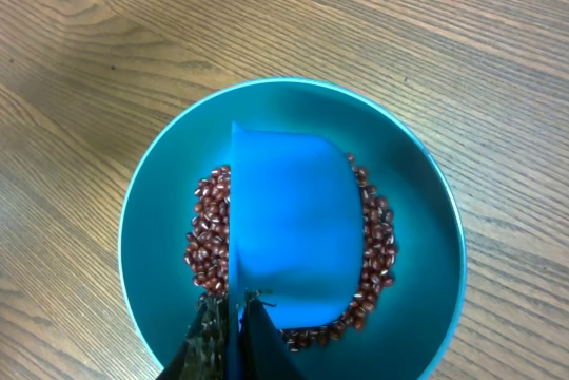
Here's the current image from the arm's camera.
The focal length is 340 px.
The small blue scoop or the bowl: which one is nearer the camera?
The small blue scoop is the nearer one.
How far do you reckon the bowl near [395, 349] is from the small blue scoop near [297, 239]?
Just about 9.8 cm.
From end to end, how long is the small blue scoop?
Roughly 7.1 cm.
